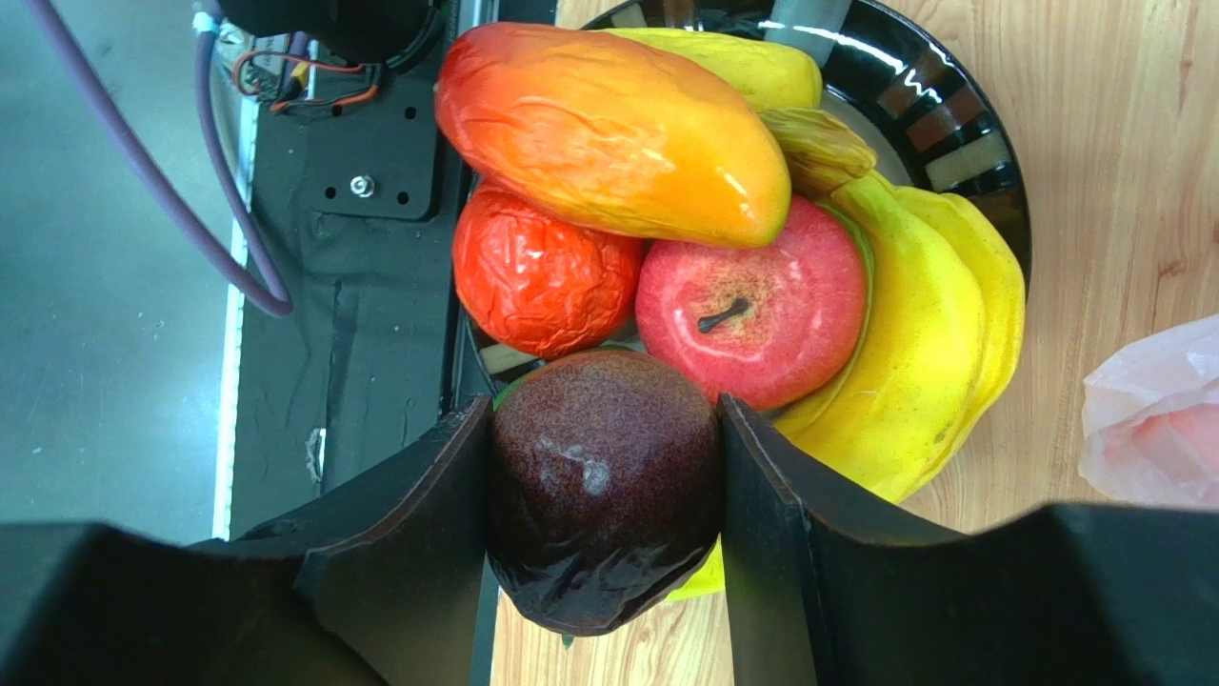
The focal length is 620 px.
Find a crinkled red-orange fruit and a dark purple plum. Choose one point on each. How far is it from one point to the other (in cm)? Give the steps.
Crinkled red-orange fruit: pixel (544, 279), depth ≈ 21.2 cm
Dark purple plum: pixel (601, 486), depth ≈ 11.2 cm
Difference in the image plane ≈ 5.1 cm
Depth difference = 21.2 − 11.2 = 10.0 cm
Total distance = √(difference in the image plane² + depth difference²) = √(5.1² + 10.0²) = 11.2 cm
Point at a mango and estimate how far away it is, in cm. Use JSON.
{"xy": [609, 129], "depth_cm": 16.6}
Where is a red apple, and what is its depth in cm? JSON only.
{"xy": [751, 308], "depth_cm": 19.7}
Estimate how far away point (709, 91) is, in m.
0.169
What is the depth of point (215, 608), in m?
0.048
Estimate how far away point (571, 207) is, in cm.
17.9
